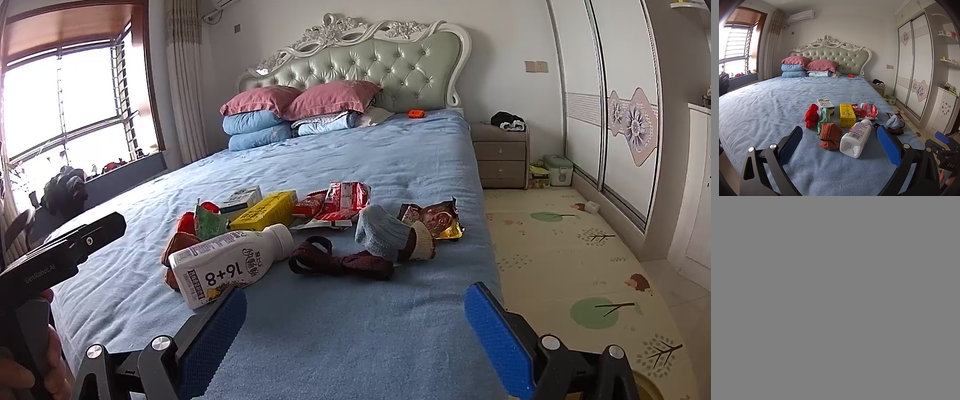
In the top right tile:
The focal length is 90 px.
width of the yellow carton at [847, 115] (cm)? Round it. It's about 5 cm across.
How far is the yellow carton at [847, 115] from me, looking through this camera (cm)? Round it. Approximately 30 cm.
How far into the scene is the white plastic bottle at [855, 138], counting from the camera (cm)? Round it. Roughly 17 cm from the viewpoint.
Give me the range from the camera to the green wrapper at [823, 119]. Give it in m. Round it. Looks like 0.28 m.
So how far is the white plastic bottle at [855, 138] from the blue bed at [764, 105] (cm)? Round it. About 50 cm, straight-line.
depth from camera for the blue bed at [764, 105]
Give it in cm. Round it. Its depth is about 39 cm.
